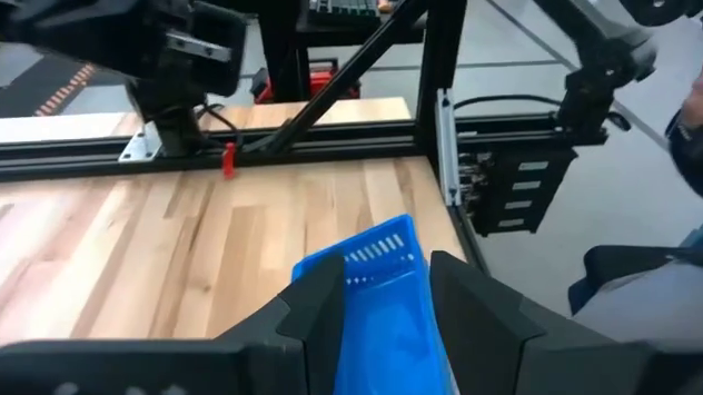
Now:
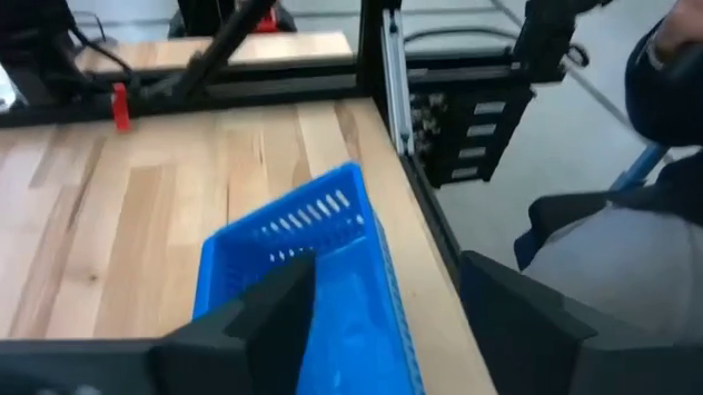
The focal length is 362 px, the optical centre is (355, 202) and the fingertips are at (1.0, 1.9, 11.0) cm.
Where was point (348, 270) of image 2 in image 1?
[400, 296]
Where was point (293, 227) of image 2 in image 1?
[360, 260]
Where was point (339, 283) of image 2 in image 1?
[392, 306]
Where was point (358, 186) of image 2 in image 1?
[410, 231]
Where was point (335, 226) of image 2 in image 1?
[392, 261]
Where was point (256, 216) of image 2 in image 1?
[331, 250]
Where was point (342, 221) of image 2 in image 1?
[397, 258]
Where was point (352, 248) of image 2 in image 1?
[403, 280]
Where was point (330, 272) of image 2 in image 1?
[384, 298]
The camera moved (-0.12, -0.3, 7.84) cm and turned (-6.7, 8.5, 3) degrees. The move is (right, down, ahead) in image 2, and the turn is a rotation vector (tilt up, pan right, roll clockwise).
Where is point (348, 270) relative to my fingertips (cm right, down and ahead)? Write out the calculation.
In image 1: (400, 296)
Lens distortion: small
Without the rotation = (400, 296) rotated by (6.7, -8.5, -3) degrees = (349, 250)
Shift in y = 250 - 270 = -20 px
Pixels from centre = 250 - 202 = 48 px
Depth = (focal length · move down - pixels from centre · move ahead) / shift = (362 · (-0.3) - 48 · 7.84) / (-20) = (-108.6 - 376.32) / (-20) = -484.92 / (-20) = 24.2 cm
Right of the camera = (x - centre x) · depth / focal length = (348 - 355) · 24.2 / 362 = -0.5 cm
Down from the camera = (y - centre y) · depth / focal length = (270 - 202) · 24.2 / 362 = 4.5 cm
Offset = (right, down, depth) - fingertips = (-0.5, 4.5, 24.2) - (1.0, 1.9, 11.0) = (-1.5, 2.6, 13.2) cm
Between the fingers? no
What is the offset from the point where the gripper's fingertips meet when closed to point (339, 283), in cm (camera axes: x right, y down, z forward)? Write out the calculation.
In image 1: (392, 306)
Lens distortion: small
Without the rotation = (392, 306) rotated by (6.7, -8.5, -3) degrees = (342, 260)
Shift in y = 260 - 283 = -23 px
Pixels from centre = 260 - 202 = 58 px
Depth = (focal length · move down - pixels from centre · move ahead) / shift = (362 · (-0.3) - 58 · 7.84) / (-23) = (-108.6 - 454.72) / (-23) = -563.32 / (-23) = 24.5 cm
Right of the camera = (x - centre x) · depth / focal length = (339 - 355) · 24.5 / 362 = -1.1 cm
Down from the camera = (y - centre y) · depth / focal length = (283 - 202) · 24.5 / 362 = 5.5 cm
Offset = (right, down, depth) - fingertips = (-1.1, 5.5, 24.5) - (1.0, 1.9, 11.0) = (-2.1, 3.6, 13.5) cm
Between the fingers? no
